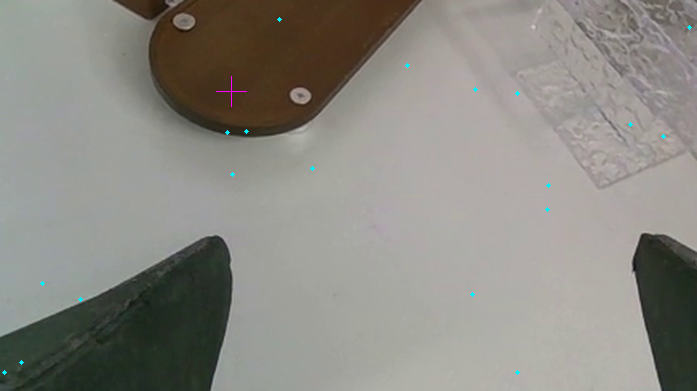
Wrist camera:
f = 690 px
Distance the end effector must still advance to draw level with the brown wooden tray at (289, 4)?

~25.5 cm

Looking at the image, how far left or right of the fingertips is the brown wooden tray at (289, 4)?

8.8 cm to the left

